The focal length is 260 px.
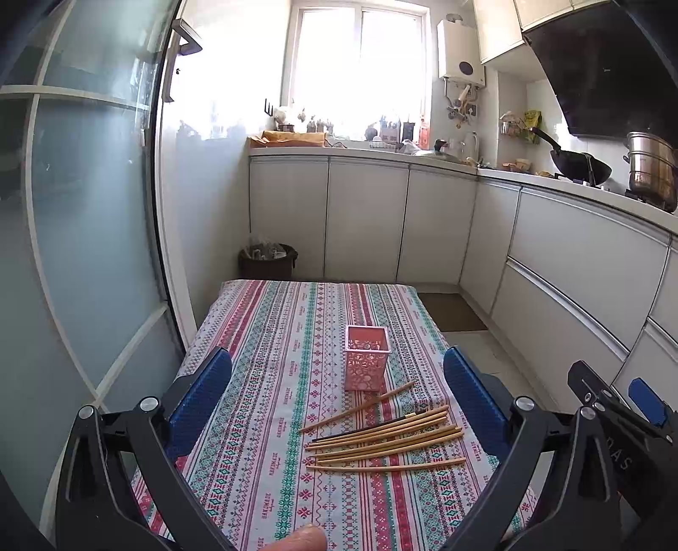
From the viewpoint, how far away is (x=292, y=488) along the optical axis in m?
0.256

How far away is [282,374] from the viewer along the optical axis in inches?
18.23

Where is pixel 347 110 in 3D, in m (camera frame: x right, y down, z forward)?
(0.059, -1.194, 1.598)

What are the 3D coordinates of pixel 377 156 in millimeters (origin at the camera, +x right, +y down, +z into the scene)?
(184, -577, 1140)

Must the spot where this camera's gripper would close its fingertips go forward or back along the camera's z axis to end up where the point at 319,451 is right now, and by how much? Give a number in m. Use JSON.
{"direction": "forward", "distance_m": 0.188}

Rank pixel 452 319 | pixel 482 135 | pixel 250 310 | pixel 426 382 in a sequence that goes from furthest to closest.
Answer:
pixel 482 135, pixel 452 319, pixel 250 310, pixel 426 382

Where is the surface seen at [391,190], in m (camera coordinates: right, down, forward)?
(0.258, -0.426, 1.213)

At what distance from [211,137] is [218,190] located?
20.3 centimetres

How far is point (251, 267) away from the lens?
3.584 ft

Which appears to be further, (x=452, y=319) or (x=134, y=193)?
(x=452, y=319)

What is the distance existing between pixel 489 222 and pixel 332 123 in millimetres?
1214

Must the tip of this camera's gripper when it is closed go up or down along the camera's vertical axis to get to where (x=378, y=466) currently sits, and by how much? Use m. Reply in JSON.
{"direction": "down", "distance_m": 0.230}

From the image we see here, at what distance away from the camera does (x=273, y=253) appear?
1.228 meters

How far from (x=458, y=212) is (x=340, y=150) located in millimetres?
688

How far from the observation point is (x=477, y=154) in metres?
1.476

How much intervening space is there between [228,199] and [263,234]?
0.358 m

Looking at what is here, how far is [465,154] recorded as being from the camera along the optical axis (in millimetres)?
1489

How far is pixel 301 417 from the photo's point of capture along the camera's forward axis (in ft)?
1.229

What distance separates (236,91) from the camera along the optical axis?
806mm

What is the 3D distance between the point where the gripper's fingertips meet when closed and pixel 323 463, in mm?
281

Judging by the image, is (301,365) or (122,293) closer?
(122,293)

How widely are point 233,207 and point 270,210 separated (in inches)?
10.17

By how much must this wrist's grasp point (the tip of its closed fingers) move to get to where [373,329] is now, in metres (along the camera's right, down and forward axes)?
(0.063, 0.058, 0.329)

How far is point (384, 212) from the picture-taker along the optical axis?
1257mm

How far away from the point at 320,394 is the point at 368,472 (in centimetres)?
17.0

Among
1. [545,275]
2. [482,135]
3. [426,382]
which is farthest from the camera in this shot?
[482,135]

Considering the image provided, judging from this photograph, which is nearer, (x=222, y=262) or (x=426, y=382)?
(x=426, y=382)
